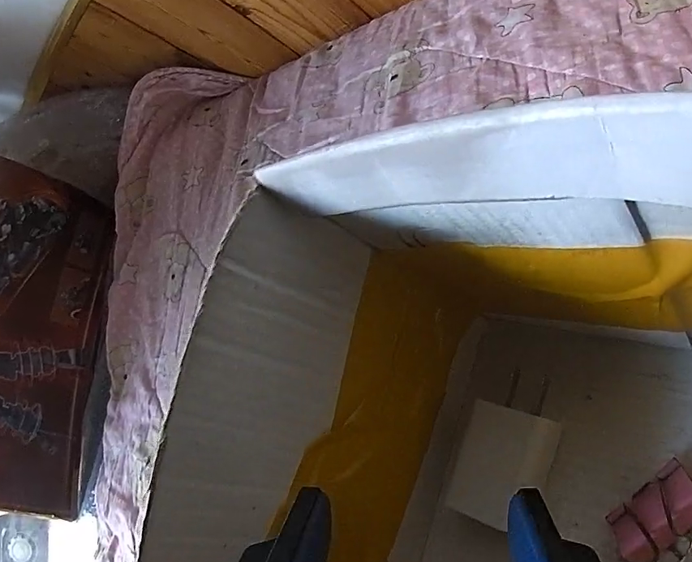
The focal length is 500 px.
1. What distance separates pixel [367, 172] from the camera? Tell me briefly.
Depth: 0.106 meters.
2. Estimate depth: pixel [284, 223]. Answer in a sentence.
Pixel [284, 223] sits about 0.137 meters away.
3. Which sits closer to the camera, pixel [483, 38] or pixel [111, 199], in this frame? Answer in a sentence.
Pixel [483, 38] is the nearer one.
4. In terms of depth, which comes first from the camera: pixel [255, 122] or pixel [406, 216]? Tell me briefly.
Pixel [406, 216], I think.
5. 0.1 meters: is pixel [494, 122] farther than that from the camera? Return a boolean.
false
